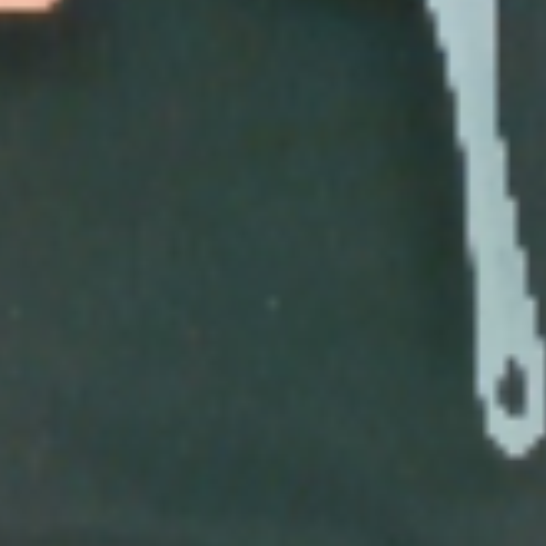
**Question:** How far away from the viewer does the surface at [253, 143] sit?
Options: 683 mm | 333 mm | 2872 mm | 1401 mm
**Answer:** 333 mm

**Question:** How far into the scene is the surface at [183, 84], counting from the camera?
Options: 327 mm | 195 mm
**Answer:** 327 mm

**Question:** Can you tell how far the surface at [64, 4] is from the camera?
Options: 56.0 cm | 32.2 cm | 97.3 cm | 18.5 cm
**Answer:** 32.2 cm

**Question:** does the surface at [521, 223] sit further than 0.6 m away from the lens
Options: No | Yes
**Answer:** No

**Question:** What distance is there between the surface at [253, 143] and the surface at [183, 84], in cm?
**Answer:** 2.3 cm

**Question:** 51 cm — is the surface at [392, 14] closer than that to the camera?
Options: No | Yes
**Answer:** Yes

